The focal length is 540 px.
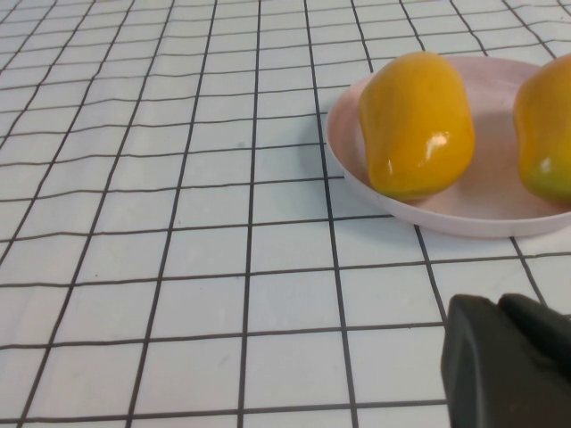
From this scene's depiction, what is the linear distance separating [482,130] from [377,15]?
210mm

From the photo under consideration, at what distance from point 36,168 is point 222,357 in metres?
0.225

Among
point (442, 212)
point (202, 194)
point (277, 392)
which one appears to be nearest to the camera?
point (277, 392)

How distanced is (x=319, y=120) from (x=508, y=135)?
0.130 meters

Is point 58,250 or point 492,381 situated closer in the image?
point 492,381

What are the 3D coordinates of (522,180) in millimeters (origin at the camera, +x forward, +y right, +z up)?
(306, 135, 23)

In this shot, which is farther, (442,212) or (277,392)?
(442,212)

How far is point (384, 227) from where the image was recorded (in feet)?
1.016

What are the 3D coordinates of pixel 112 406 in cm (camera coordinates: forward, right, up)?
(24.5, -7.6, -8.4)

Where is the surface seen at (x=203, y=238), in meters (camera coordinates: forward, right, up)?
(0.320, -0.047, -0.010)

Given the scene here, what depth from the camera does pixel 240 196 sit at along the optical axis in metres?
0.345

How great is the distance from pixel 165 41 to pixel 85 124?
0.479 ft

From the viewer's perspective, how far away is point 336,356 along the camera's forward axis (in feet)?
0.825

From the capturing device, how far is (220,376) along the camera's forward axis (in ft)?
0.821

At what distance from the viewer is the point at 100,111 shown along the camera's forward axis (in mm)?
442

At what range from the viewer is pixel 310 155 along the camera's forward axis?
0.369 m

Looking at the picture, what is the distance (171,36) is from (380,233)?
341mm

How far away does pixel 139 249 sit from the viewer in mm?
319

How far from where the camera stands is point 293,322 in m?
0.268

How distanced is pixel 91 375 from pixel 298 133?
0.216 meters

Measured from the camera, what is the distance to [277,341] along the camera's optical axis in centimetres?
26.1

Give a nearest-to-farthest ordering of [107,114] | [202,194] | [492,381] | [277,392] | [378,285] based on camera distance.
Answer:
[492,381]
[277,392]
[378,285]
[202,194]
[107,114]

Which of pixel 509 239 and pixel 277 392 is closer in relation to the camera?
pixel 277 392
